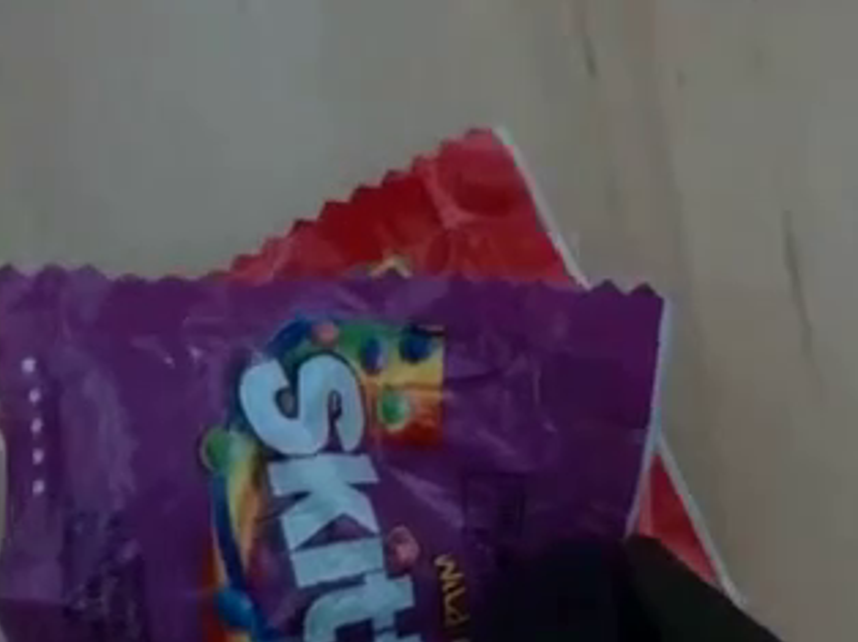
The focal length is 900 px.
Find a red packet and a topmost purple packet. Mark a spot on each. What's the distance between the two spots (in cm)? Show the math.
Red packet: at (452, 217), depth ≈ 10.7 cm
Topmost purple packet: at (301, 446), depth ≈ 9.3 cm
Gap in the image plane ≈ 3.1 cm
Depth gap = 10.7 - 9.3 = 1.4 cm
Straight-line distance = √(gap in the image plane² + depth gap²) = √(3.1² + 1.4²) = 3.4 cm
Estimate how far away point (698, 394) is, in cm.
11.5
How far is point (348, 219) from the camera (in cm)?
10.7
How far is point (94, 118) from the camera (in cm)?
10.8
